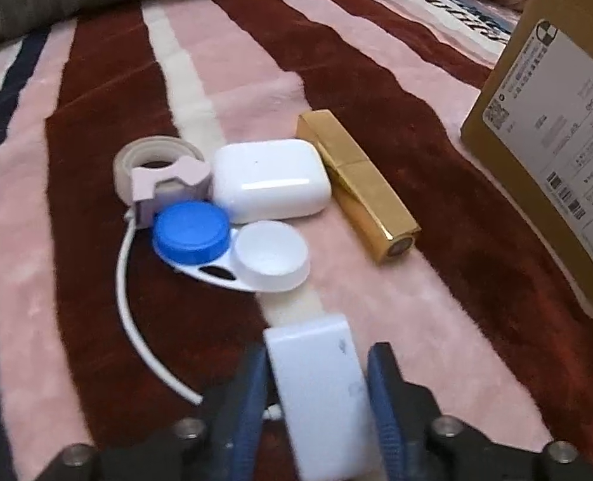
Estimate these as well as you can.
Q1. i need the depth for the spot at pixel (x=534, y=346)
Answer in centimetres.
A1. 14.1 cm

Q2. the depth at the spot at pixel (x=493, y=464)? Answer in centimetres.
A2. 6.1 cm

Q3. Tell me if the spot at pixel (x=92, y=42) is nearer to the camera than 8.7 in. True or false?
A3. false

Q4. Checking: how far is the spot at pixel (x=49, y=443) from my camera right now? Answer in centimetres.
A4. 9.7 cm

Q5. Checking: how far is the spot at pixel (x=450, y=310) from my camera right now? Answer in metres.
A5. 0.150 m

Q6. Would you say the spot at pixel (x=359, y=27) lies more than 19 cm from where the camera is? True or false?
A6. true

